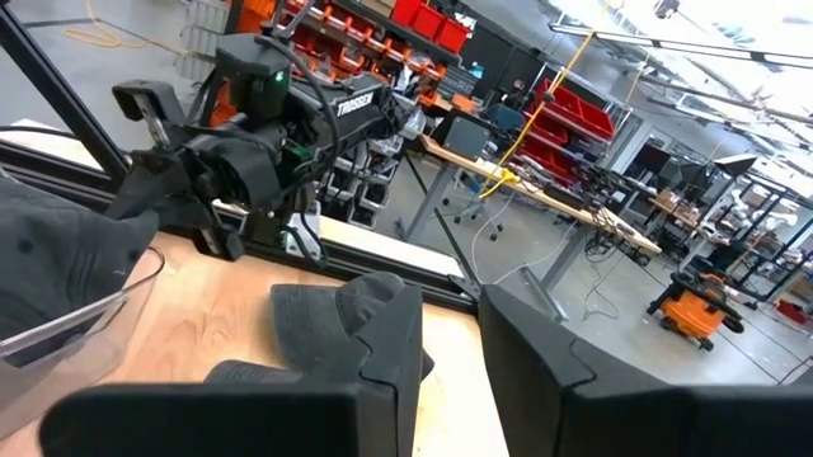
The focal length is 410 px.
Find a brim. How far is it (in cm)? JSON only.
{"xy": [235, 372], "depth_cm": 35.0}
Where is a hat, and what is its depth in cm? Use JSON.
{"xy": [320, 312], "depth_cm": 46.6}
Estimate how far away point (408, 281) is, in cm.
65.8
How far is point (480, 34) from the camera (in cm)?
451.9
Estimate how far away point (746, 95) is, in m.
4.621
